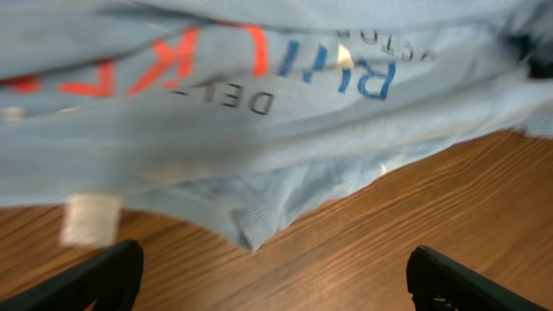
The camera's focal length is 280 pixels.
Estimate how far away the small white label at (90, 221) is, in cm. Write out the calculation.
Physical size ≈ 3.2 cm
Endpoints: (87, 246), (94, 193)
Size in pixels = √((94 − 87)² + (246 − 193)²) = 53 px
Depth = focal length × physical size ÷ size in pixels = 280 × 3.2 ÷ 53 = 16.9 cm
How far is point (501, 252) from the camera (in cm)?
24.5
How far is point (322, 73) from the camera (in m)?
0.19
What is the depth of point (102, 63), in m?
0.17
